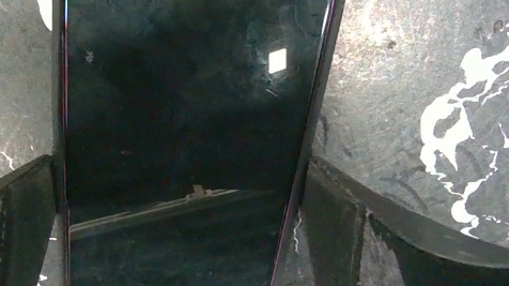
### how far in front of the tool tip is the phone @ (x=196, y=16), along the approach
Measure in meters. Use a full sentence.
Only counting the approach direction, the phone @ (x=196, y=16) is forward of the fingertip plane by 0.010 m.

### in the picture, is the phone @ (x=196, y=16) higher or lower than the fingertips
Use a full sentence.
In the picture, the phone @ (x=196, y=16) appears higher than the fingertips.

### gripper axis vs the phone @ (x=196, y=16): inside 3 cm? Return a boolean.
false

